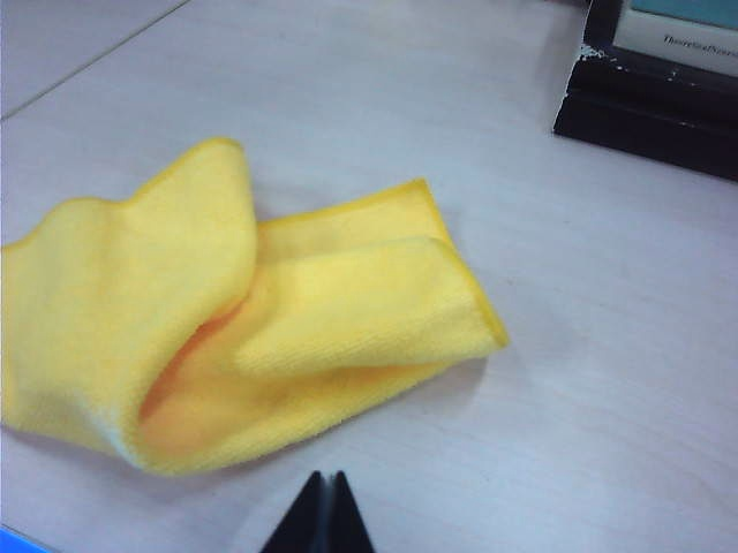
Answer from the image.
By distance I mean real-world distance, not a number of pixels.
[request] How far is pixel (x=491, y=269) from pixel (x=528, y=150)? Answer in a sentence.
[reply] Between pixel (x=491, y=269) and pixel (x=528, y=150), the distance is 11.2 centimeters.
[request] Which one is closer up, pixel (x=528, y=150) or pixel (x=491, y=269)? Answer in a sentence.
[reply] Pixel (x=528, y=150) and pixel (x=491, y=269) differ in depth, and the closer of them is pixel (x=491, y=269).
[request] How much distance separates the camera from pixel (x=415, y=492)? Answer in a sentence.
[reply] The scene depth at pixel (x=415, y=492) is 19.2 centimeters.
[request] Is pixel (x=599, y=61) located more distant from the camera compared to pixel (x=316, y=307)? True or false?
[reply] true
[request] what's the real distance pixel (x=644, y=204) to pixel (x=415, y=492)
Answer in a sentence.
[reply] From pixel (x=644, y=204) to pixel (x=415, y=492) it is 22.1 centimeters.
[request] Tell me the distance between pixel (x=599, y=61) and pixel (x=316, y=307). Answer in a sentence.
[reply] The vector from pixel (x=599, y=61) to pixel (x=316, y=307) has a length of 24.3 centimeters.
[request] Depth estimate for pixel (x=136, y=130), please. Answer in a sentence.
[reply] From the viewpoint of this photo, pixel (x=136, y=130) is 32.6 centimeters away.
